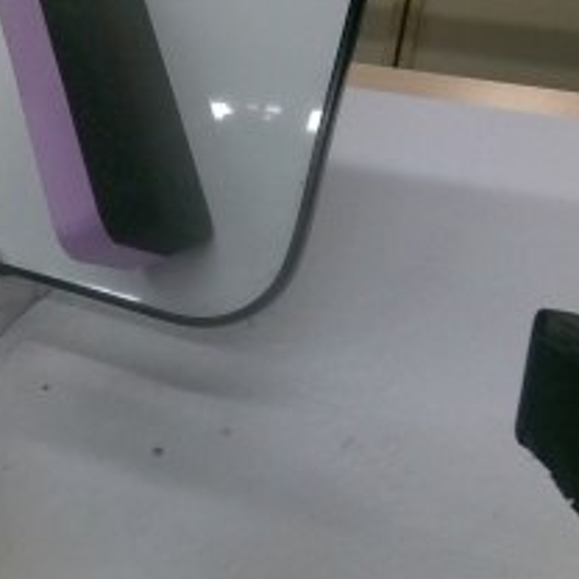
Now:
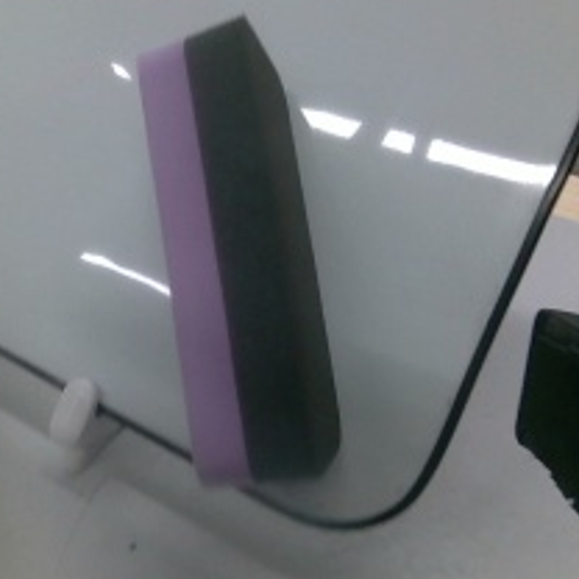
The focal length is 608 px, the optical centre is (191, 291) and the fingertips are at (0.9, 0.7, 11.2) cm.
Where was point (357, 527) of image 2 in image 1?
[240, 318]
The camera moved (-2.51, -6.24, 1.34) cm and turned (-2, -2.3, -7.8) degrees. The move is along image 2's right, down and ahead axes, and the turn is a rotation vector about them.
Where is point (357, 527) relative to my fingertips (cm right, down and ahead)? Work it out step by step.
Same point in image 1: (240, 318)
Lens distortion: small
Corrected for the turn = (240, 318) rotated by (2, 2.3, 7.8) degrees = (262, 305)
Disparity in y = 305 − 527 = -222 px
Pixels from centre = 305 − 291 = 14 px
Depth = (focal length × move down − pixels from centre × move ahead) ÷ disparity = (608 × (-6.24) − 14 × 1.34) ÷ (-222) = (-3793.92 − 18.76) ÷ (-222) = -3812.68 ÷ (-222) = 17.2 cm
Right of the camera = (x − centre x) × depth ÷ focal length = (357 − 191) × 17.2 ÷ 608 = 4.7 cm
Down from the camera = (y − centre y) × depth ÷ focal length = (527 − 291) × 17.2 ÷ 608 = 6.7 cm
Offset = (right, down, depth) − fingertips = (4.7, 6.7, 17.2) − (0.9, 0.7, 11.2) = (3.8, 6.0, 6.0) cm
Would the fingertips close on that exact spot? no
